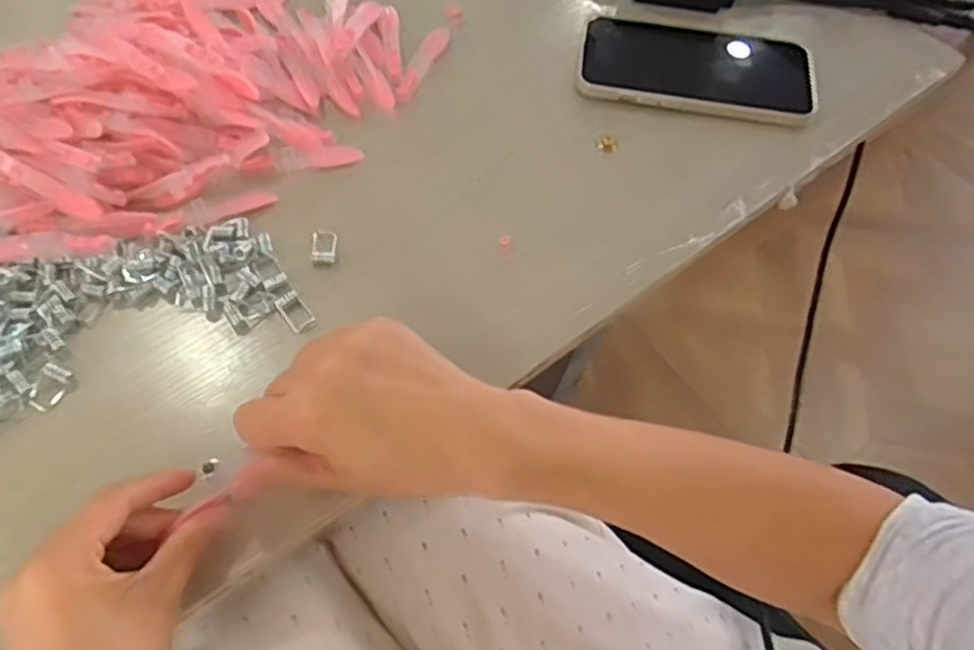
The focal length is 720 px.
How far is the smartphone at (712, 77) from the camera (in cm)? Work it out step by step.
Edge pixels: (580, 57), (816, 90)
Actual span across the line of sight ≈ 15.4 cm
Span in pixels = √((816 - 580)² + (90 - 57)²) = 238 px
Distance = focal length × actual span / span in pixels = 720 × 15.4 / 238 = 46.6 cm
